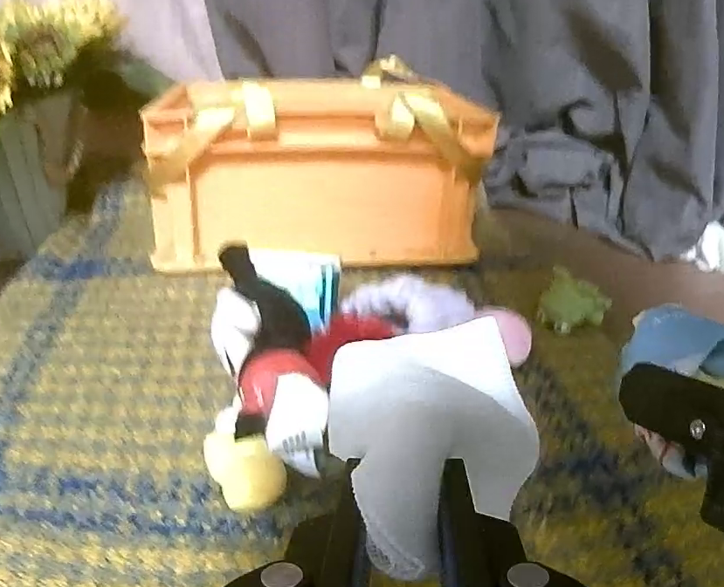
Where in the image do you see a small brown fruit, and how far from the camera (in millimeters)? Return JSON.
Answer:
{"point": null, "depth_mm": null}
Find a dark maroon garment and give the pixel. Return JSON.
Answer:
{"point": null}
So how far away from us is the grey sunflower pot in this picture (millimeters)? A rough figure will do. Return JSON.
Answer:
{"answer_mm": 438}
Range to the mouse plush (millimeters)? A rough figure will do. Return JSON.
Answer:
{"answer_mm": 240}
